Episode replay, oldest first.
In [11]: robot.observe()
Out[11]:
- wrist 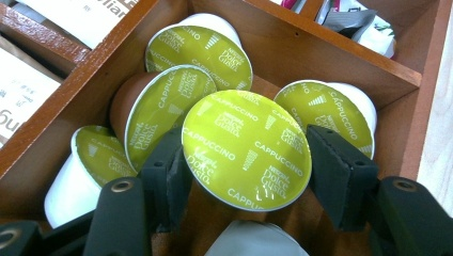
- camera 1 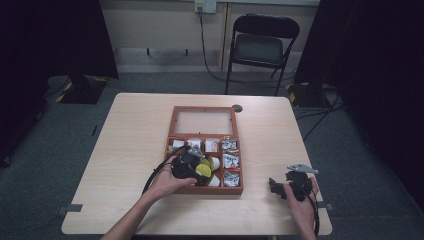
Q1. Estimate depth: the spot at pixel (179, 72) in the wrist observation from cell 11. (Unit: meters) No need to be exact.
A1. 0.09

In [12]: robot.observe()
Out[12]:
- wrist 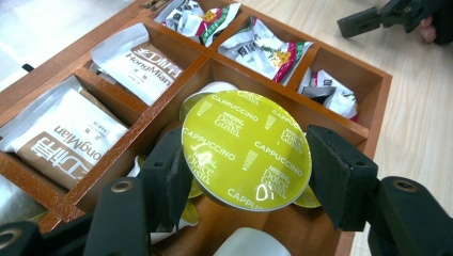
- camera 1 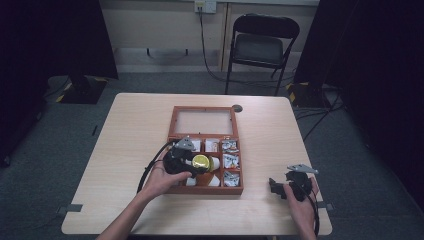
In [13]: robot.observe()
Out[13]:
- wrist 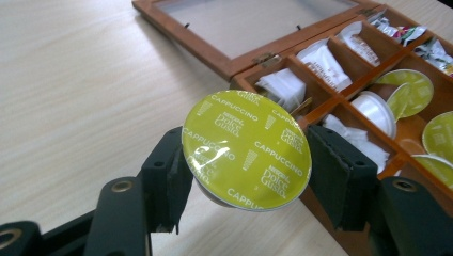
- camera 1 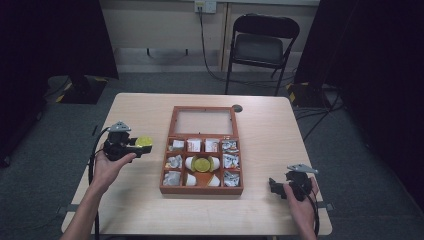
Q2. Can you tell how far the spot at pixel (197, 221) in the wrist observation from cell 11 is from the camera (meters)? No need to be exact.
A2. 0.12

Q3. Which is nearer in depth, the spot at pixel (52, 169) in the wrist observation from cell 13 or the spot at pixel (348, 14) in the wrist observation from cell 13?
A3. spot at pixel (52, 169) in the wrist observation from cell 13

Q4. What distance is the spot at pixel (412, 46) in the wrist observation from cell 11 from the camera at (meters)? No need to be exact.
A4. 0.12

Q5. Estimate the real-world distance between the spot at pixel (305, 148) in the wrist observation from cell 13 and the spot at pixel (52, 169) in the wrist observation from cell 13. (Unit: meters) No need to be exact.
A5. 0.19

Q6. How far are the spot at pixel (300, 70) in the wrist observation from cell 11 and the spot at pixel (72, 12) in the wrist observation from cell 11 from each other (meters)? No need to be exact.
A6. 0.11

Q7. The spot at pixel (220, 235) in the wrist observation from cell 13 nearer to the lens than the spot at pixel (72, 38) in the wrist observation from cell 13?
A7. Yes.

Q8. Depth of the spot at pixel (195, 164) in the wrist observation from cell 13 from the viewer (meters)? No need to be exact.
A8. 0.08

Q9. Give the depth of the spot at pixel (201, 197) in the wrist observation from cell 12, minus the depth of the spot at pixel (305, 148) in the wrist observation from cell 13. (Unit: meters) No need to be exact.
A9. 0.07

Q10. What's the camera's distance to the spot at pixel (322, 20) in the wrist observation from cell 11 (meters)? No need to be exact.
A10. 0.11

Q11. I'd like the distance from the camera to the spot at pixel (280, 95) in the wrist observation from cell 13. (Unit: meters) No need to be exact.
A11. 0.19

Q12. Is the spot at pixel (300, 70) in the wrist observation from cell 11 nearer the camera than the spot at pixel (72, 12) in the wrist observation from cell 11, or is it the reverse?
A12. spot at pixel (72, 12) in the wrist observation from cell 11

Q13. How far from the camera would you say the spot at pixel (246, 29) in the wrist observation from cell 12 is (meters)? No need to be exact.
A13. 0.20

